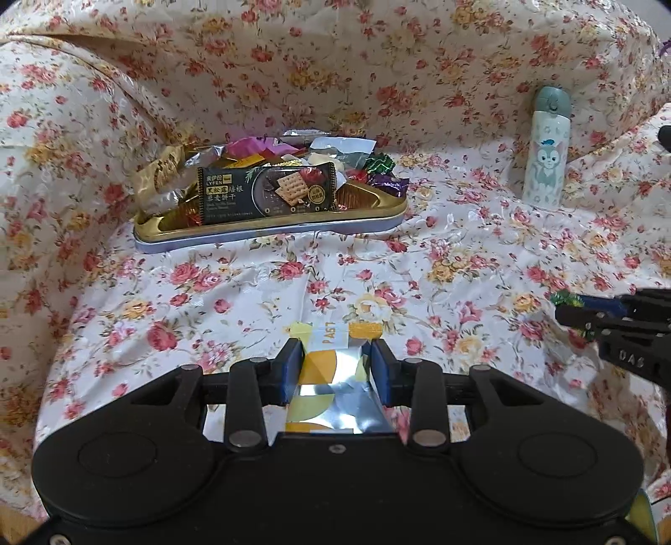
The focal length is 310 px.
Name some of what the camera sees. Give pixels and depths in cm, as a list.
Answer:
- black cracker pack (268,191): 29.4 cm
- green candy (563,299): 21.3 cm
- floral cloth (251,285): 27.3 cm
- gold tray (268,226): 29.2 cm
- cartoon cat (545,151): 36.4 cm

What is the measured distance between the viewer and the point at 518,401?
7.4 cm

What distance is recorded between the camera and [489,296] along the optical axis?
0.899ft

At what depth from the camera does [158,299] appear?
25.4 cm

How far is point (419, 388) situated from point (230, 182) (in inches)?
10.59

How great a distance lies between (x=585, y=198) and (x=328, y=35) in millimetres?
452

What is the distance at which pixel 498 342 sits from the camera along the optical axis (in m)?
0.236

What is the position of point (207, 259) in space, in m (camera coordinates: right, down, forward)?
(-0.130, -0.013, 0.290)

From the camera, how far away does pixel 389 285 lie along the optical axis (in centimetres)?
28.2

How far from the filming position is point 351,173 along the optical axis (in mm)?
342

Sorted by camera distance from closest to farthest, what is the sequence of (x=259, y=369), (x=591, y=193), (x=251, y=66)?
(x=259, y=369) < (x=251, y=66) < (x=591, y=193)

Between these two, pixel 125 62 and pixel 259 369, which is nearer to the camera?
pixel 259 369

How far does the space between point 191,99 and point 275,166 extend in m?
0.208

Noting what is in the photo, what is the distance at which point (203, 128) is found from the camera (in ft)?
1.285

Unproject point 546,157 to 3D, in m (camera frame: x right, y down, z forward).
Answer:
(0.309, -0.172, 0.367)

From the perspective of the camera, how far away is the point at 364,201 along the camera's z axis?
322 millimetres

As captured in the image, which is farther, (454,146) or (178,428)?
(454,146)

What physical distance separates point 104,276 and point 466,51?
51.3cm
